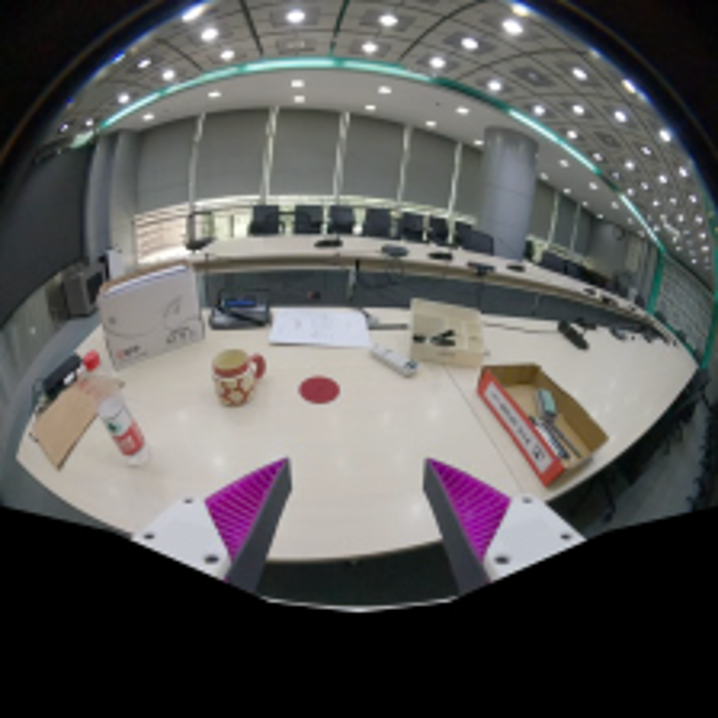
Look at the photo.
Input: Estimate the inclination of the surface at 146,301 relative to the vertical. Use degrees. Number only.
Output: 1
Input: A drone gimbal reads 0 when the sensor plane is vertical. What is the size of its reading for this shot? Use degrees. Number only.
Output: 32
